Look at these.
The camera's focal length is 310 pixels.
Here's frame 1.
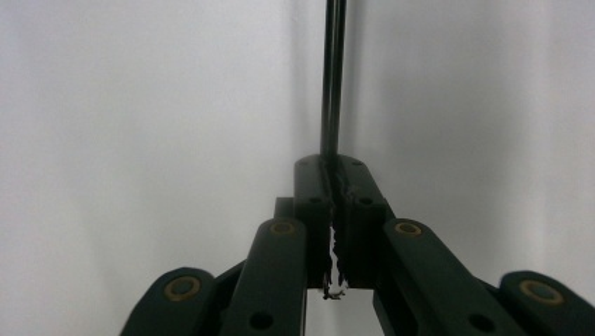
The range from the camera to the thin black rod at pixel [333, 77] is nine centimetres.
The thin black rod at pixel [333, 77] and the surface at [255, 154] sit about five centimetres from each other.
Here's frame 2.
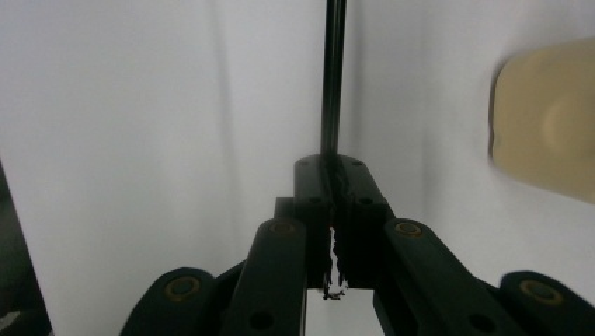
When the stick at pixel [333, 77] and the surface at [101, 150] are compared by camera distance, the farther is the surface at [101, 150].
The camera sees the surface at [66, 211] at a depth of nineteen centimetres.
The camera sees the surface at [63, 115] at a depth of eighteen centimetres.
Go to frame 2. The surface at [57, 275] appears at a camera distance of twenty centimetres.
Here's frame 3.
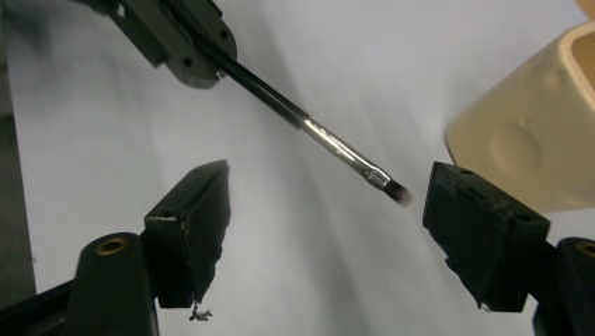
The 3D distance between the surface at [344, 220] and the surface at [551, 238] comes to fifteen centimetres.
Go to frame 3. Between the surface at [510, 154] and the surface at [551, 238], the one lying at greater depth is the surface at [551, 238].
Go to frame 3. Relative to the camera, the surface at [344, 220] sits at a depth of twenty-two centimetres.
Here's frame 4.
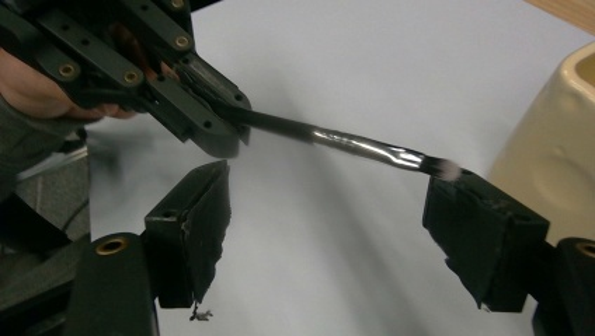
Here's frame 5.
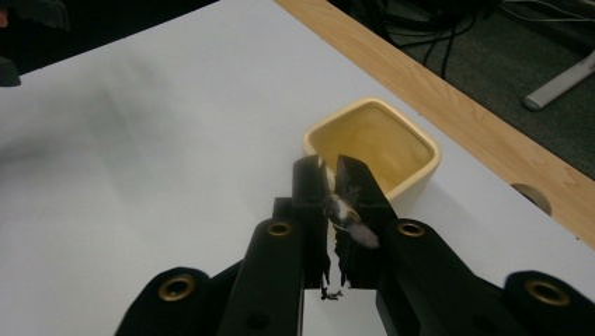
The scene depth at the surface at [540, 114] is one hundred twenty-one centimetres.
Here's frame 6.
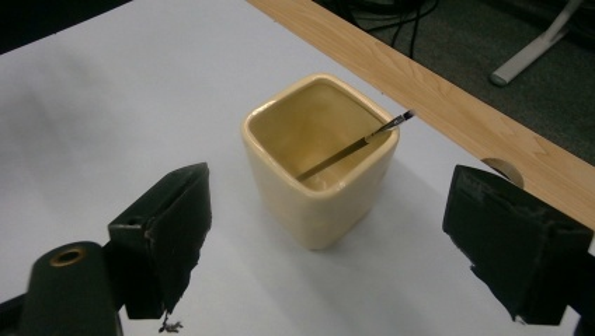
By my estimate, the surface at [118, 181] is thirty-one centimetres from the camera.
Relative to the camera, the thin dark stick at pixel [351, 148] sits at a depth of twenty-five centimetres.
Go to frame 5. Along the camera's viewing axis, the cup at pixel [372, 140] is twenty-eight centimetres out.
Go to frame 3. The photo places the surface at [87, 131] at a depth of twenty-three centimetres.
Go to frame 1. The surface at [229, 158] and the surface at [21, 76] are nine centimetres apart.
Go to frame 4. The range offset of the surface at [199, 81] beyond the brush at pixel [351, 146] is four centimetres.
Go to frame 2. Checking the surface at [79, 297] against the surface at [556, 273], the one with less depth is the surface at [79, 297].
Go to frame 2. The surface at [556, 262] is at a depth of twenty-four centimetres.
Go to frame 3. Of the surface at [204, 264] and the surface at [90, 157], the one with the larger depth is the surface at [90, 157].
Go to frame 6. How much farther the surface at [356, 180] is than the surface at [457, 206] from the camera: nine centimetres.
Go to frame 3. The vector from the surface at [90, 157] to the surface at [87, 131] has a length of two centimetres.
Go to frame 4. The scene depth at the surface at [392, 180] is twenty-five centimetres.
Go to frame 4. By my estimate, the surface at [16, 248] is thirty-two centimetres from the camera.
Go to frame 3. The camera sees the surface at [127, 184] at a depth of twenty-two centimetres.
